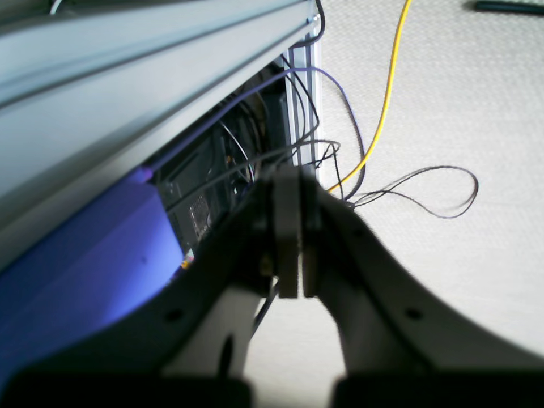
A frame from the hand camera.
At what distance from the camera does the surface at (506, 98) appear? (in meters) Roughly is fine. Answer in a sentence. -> The surface at (506, 98) appears at a camera distance of 0.38 m.
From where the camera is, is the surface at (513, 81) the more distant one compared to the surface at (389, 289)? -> Yes
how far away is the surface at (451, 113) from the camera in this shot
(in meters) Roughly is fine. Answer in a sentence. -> The image puts the surface at (451, 113) at a depth of 0.41 m.
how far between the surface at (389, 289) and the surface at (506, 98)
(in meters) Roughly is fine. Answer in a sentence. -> The real-world distance between the surface at (389, 289) and the surface at (506, 98) is approximately 0.46 m.
